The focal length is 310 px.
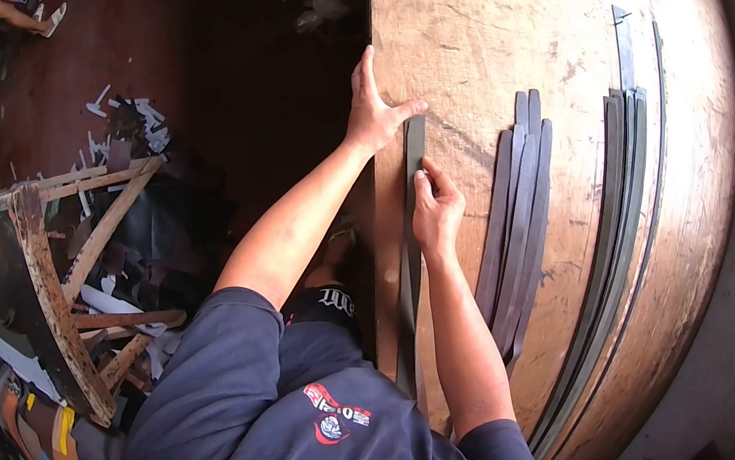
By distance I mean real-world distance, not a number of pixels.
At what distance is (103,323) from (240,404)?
1002 mm

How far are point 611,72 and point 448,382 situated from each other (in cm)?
62.7

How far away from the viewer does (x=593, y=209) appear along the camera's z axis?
0.491 m

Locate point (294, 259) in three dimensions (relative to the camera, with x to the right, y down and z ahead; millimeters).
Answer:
(-82, 33, 344)

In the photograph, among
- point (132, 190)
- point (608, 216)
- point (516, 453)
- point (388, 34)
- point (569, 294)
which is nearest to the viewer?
point (516, 453)

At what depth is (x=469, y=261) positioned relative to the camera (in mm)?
507

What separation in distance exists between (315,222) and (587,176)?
0.488m

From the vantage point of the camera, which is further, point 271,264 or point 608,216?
point 608,216

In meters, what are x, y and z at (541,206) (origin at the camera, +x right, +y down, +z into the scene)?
(0.296, -0.039, 0.473)

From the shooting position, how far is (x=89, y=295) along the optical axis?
1125 mm

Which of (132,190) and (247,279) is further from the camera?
(132,190)

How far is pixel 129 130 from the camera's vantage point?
3.928 ft

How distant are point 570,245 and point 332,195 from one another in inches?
17.98

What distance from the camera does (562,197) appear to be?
18.80 inches

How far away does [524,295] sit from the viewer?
528mm

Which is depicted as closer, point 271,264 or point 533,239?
point 271,264

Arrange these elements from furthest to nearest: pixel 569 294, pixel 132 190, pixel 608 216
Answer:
pixel 132 190 → pixel 569 294 → pixel 608 216

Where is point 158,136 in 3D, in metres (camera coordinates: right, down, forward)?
(-1.003, -0.438, 1.199)

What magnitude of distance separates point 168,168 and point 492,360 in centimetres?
148.0

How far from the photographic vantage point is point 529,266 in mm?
509

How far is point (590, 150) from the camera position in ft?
1.488

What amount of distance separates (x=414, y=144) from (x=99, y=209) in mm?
1518

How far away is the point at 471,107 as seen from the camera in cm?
42.8
